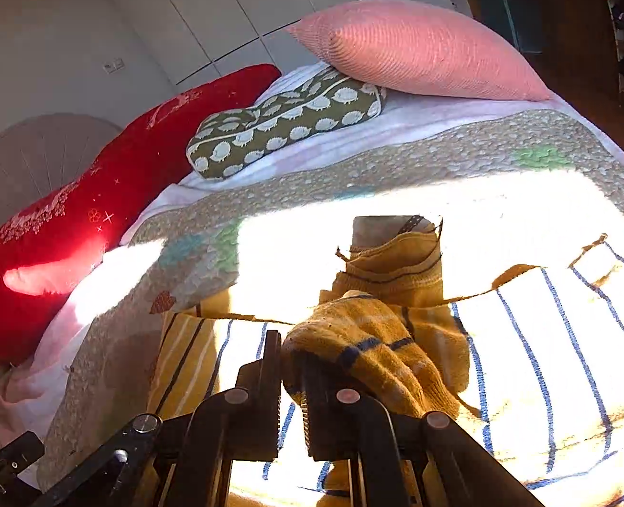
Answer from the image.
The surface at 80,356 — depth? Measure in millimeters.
365 mm
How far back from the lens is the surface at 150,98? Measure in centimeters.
170.7 cm
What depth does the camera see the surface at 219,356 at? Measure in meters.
0.255 m
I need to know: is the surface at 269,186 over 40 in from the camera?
Nope
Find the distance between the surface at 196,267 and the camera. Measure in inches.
15.9 in
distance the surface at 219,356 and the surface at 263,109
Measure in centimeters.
52.5 cm
